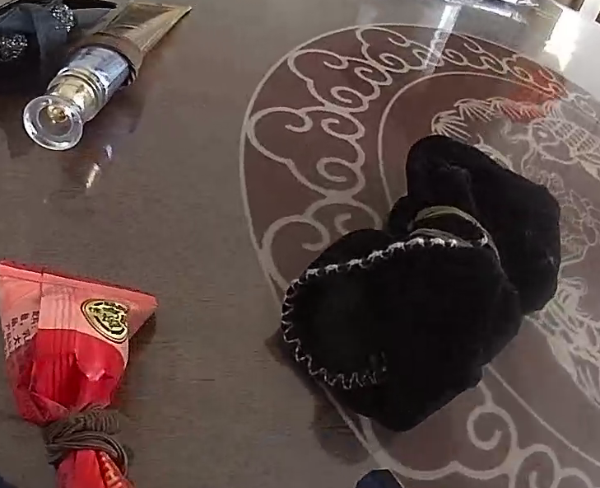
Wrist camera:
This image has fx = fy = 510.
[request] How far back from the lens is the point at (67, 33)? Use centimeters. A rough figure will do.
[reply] 20 centimeters
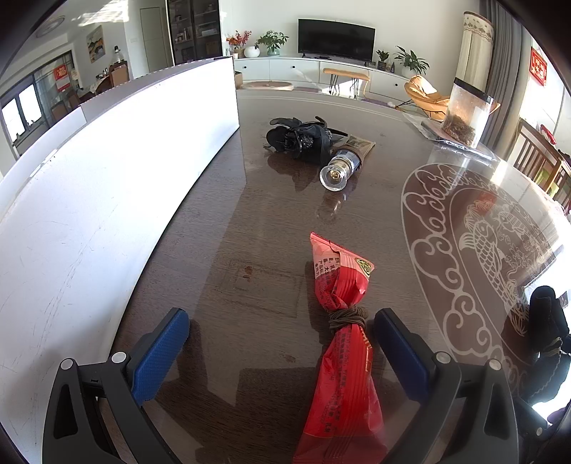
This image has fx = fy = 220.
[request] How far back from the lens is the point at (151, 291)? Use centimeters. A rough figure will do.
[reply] 13 centimeters
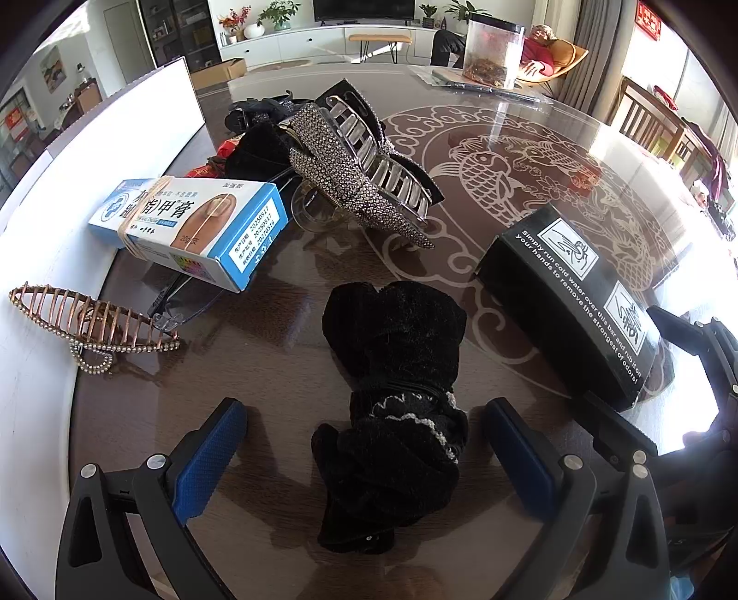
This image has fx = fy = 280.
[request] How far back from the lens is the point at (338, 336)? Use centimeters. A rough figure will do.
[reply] 11 centimeters
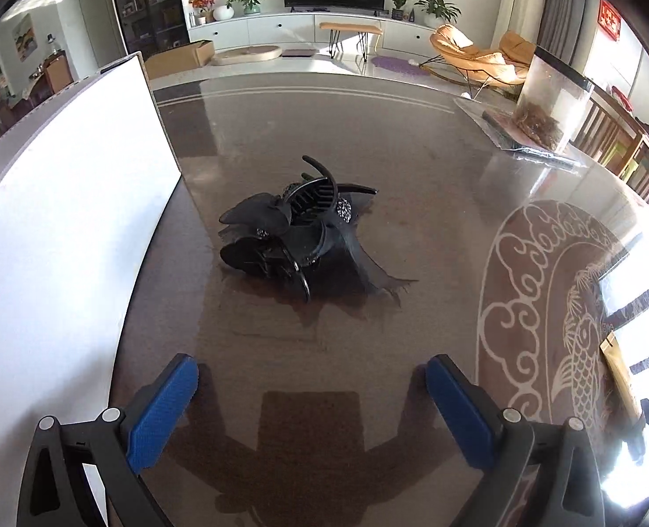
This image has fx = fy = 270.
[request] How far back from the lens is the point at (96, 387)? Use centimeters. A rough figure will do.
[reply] 9 centimeters
